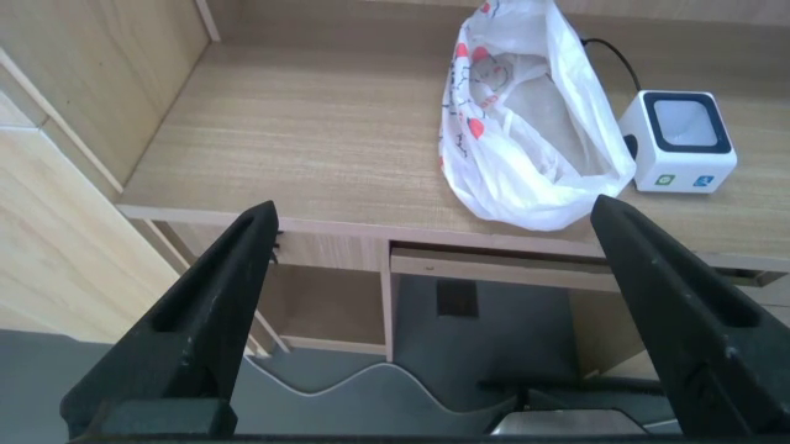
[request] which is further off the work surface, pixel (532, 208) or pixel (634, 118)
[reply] Pixel (532, 208).
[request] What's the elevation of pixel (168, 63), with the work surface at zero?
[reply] About 1.5 inches.
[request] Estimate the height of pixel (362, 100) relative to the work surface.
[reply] About 0.0 inches.
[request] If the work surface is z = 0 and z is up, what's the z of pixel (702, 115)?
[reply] About 2.4 inches.
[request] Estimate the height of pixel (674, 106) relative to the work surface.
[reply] About 2.5 inches.
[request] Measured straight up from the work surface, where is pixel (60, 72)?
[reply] About 5.1 inches.
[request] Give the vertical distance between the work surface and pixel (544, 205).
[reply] About 2.9 inches.
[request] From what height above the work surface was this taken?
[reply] About 14.9 inches.
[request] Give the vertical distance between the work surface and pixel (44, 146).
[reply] About 3.2 inches.
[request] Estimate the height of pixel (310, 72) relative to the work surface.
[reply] About 0.0 inches.
